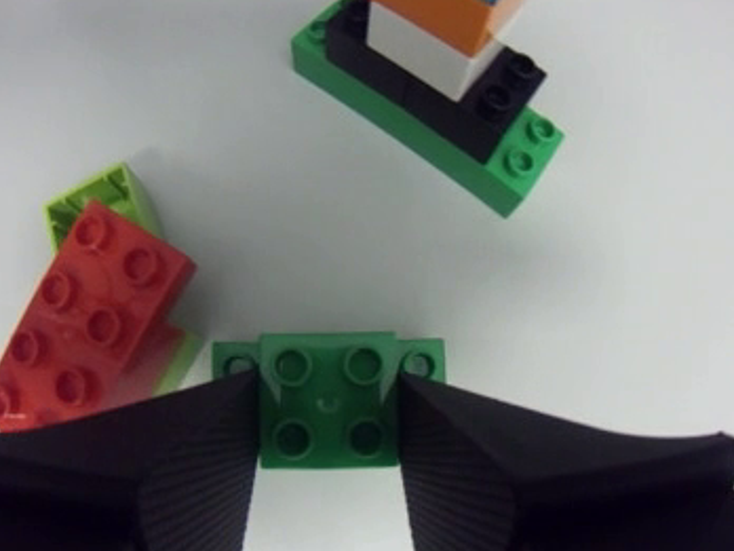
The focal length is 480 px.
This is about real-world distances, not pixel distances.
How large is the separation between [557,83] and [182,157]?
0.15 metres

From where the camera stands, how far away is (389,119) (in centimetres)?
15.6

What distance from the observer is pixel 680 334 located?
0.507 feet

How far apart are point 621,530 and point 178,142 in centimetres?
16.9

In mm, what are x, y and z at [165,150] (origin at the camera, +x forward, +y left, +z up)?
(158, 72, 45)

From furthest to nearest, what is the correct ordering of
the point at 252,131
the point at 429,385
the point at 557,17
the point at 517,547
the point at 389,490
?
the point at 557,17 > the point at 252,131 > the point at 389,490 > the point at 429,385 > the point at 517,547

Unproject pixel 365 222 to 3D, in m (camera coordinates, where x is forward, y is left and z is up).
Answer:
(0.156, 0.000, 0.017)

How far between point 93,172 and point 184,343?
0.261ft

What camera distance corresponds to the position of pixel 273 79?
16.8cm

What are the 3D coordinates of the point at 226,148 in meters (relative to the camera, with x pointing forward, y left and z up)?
(0.159, 0.049, 0.044)

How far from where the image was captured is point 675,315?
0.16 m

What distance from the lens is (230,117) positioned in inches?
6.40

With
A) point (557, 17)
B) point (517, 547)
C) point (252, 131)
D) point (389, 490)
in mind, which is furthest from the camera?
point (557, 17)

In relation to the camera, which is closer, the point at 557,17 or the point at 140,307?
the point at 140,307

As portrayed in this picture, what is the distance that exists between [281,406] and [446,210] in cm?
8.7

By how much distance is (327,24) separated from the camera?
0.437 feet

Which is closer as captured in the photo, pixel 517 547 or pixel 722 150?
pixel 517 547

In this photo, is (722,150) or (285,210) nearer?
(285,210)

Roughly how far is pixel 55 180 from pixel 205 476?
0.481 ft

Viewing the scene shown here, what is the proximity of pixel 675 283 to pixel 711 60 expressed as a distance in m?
0.14

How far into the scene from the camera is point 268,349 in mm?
107

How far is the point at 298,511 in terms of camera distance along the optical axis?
0.437 feet

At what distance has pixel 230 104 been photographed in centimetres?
16.4
